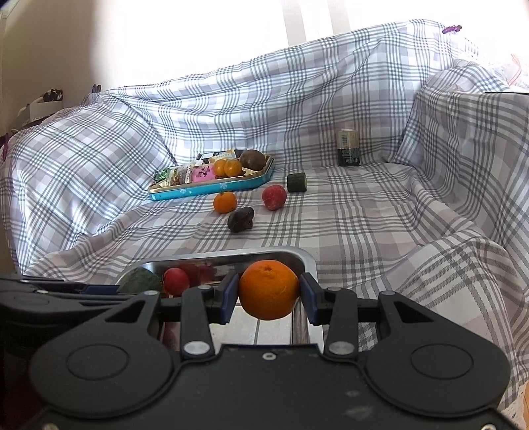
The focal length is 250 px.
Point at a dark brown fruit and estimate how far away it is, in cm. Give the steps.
Position in the image: (254, 160)
Edges: (240, 155), (265, 163)
Apparent size = sqrt((265 - 240)^2 + (163 - 155)^2) = 26 px
Real size ≈ 6.1 cm
Distance from the camera = focal length * real size / apparent size = 250 * 6.1 / 26 = 58.7 cm
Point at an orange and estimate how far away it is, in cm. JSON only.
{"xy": [268, 287], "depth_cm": 12.7}
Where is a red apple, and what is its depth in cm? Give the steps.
Position in the image: (274, 194)
Edges: (270, 185), (279, 208)
Apparent size = sqrt((279 - 270)^2 + (208 - 185)^2) = 25 px
Real size ≈ 4.0 cm
Distance from the camera = focal length * real size / apparent size = 250 * 4.0 / 25 = 40.0 cm
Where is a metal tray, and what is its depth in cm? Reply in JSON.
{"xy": [245, 329], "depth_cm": 22.7}
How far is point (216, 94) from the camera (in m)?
0.659
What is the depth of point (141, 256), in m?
0.339
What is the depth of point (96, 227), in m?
0.469
